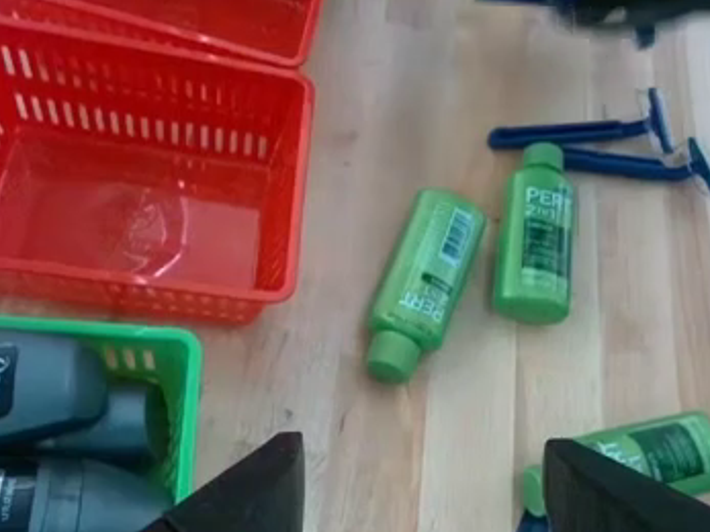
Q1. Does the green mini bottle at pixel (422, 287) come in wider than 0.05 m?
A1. no

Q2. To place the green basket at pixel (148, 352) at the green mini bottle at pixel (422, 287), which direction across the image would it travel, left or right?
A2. right

